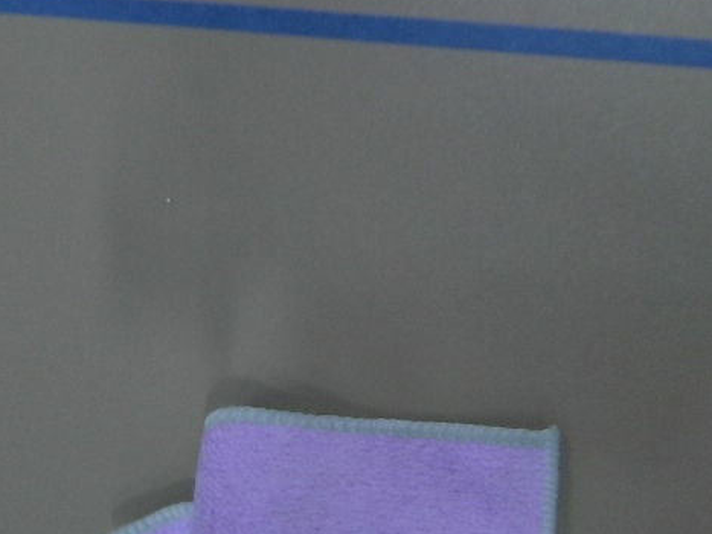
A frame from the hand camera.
| depth of point (439, 521) | 236 millimeters |
| estimated depth of point (72, 133) | 266 millimeters |
| distance from point (354, 212) to point (72, 133) | 112 millimeters |
| line length point (439, 521) to point (432, 214) | 103 millimeters |
| point (32, 431) depth from viewpoint | 267 millimeters |
| point (139, 400) camera distance | 262 millimeters |
